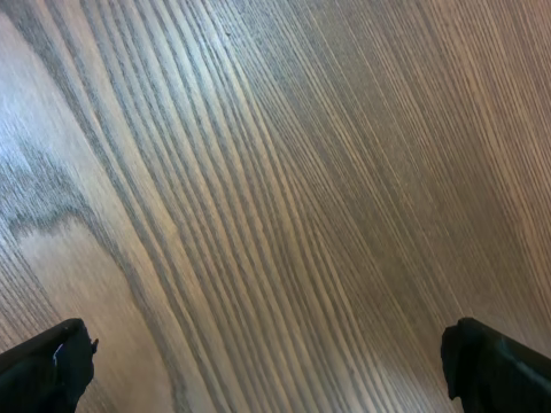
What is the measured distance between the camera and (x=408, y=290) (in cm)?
23.4

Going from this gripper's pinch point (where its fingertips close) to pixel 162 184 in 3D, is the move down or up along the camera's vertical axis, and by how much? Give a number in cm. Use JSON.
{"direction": "up", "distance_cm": 4.6}

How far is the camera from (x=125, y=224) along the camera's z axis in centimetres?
20.5

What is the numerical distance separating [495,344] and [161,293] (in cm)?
17.4

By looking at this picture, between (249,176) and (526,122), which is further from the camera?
(526,122)

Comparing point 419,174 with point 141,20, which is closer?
point 141,20

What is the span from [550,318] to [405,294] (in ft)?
0.361

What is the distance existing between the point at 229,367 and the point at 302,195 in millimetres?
111

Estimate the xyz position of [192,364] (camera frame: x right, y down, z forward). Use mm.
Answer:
(-49, 92, 216)

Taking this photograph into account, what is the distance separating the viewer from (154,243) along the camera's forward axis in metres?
0.208

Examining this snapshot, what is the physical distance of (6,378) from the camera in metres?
0.066

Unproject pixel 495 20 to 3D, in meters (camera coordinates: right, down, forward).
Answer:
(0.137, -0.116, 0.231)

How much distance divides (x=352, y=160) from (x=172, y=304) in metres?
0.134

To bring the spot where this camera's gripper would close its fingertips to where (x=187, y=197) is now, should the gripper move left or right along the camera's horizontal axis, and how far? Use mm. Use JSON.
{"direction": "left", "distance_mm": 48}

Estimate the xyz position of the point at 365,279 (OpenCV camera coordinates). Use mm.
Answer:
(55, 45, 229)

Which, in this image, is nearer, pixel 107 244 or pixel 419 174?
pixel 107 244

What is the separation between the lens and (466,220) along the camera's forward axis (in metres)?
0.237

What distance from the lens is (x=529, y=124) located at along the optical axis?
0.240m

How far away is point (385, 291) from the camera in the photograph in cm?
23.2

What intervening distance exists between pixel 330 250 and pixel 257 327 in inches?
2.47

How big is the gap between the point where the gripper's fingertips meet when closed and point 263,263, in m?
0.123

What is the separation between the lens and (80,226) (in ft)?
0.661

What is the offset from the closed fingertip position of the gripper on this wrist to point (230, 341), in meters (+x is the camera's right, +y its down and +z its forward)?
(-0.025, 0.045, 0.124)

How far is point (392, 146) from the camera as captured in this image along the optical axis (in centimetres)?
22.6

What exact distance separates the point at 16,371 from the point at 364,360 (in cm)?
20.5
